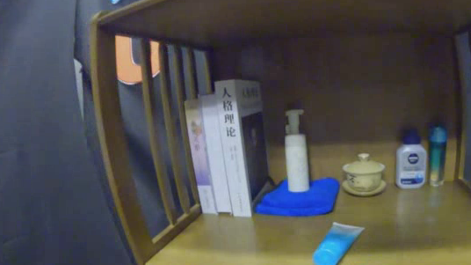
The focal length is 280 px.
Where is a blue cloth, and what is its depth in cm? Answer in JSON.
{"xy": [291, 204], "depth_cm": 48.4}
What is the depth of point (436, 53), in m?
0.473
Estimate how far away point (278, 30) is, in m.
0.461
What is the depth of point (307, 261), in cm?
33.1
